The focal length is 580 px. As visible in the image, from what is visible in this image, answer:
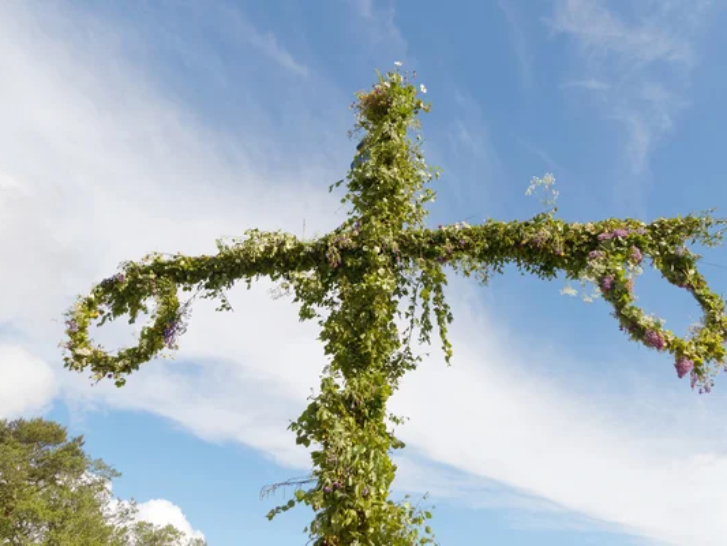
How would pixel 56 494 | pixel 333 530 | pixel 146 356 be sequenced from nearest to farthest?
pixel 333 530, pixel 146 356, pixel 56 494

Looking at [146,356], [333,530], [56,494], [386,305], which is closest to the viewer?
[333,530]

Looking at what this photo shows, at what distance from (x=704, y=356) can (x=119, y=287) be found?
5934mm

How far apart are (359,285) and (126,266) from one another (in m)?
2.96

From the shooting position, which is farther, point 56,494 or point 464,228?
point 56,494

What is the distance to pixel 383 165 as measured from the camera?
5.92 m

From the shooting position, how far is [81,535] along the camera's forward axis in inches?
888

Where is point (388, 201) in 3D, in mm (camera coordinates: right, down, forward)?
(249, -728, 5840)

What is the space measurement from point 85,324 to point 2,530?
21828 millimetres

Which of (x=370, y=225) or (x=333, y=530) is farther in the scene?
(x=370, y=225)

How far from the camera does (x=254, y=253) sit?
5936 millimetres

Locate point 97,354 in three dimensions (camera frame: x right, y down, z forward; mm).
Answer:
(-2979, 908, 6488)

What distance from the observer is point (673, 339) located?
4.90 m

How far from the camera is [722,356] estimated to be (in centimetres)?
485

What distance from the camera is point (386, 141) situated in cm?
619

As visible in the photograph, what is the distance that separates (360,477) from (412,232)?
2.39 m

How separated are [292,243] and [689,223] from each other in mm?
3812

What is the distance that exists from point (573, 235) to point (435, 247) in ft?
4.28

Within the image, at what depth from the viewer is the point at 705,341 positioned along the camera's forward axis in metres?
4.88

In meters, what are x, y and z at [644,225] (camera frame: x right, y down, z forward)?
(2.64, -0.44, 5.37)

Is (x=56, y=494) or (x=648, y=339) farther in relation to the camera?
(x=56, y=494)

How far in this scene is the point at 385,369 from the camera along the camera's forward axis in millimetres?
5388

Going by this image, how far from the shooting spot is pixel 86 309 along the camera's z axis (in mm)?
6687
